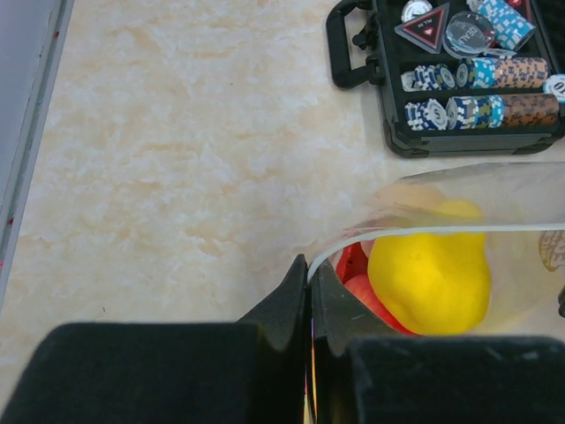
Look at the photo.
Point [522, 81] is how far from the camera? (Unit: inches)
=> 16.8 in
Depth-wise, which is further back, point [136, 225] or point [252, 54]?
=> Point [252, 54]
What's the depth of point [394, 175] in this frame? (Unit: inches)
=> 17.9 in
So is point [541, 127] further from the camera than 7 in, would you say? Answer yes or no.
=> Yes
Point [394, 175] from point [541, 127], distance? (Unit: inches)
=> 6.9 in
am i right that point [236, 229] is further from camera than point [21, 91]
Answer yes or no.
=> No
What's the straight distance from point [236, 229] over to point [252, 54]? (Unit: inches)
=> 9.7 in
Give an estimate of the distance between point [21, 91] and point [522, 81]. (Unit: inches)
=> 24.8 in
